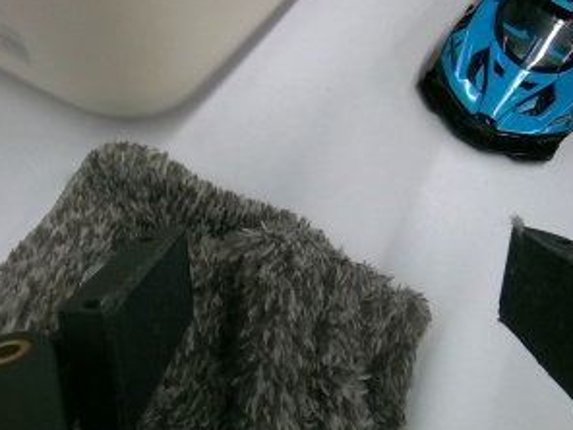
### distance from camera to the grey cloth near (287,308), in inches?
It's roughly 4.0 inches from the lens.

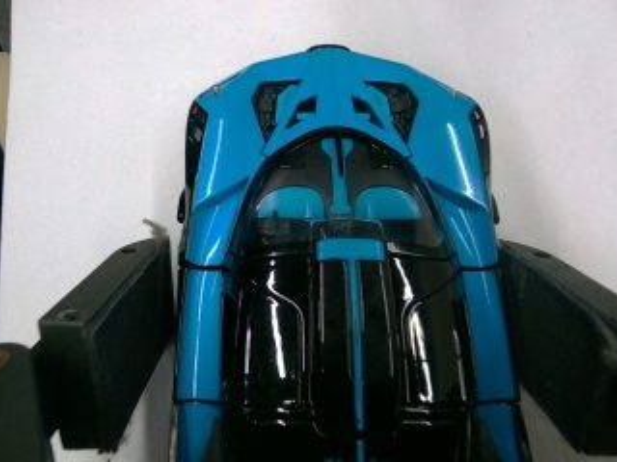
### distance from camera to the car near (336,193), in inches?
It's roughly 3.0 inches from the lens.

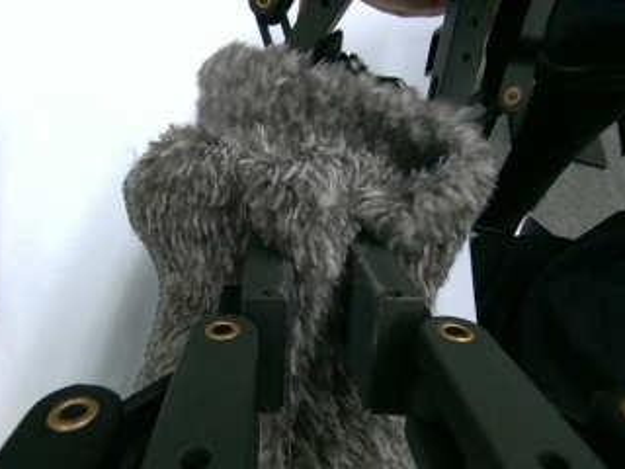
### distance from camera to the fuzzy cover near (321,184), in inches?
It's roughly 3.6 inches from the lens.

